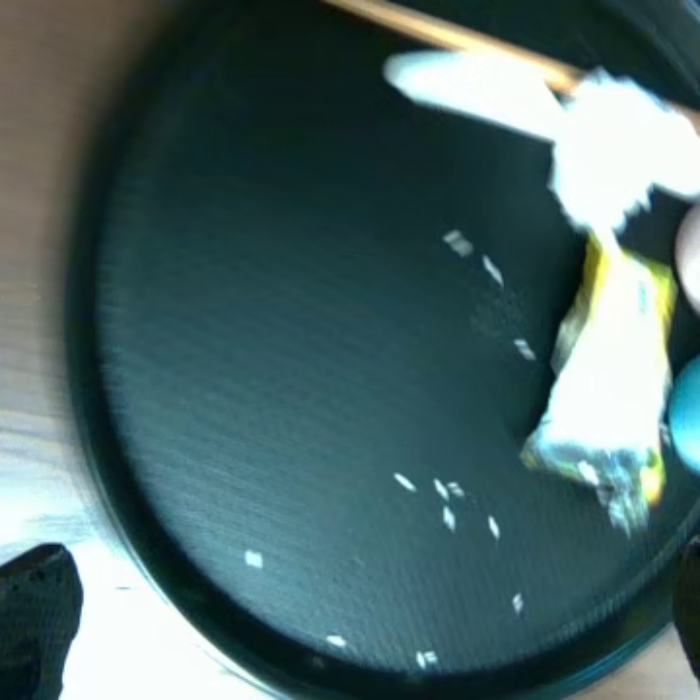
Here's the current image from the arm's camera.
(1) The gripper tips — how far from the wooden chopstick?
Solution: Distance is 25.9 cm.
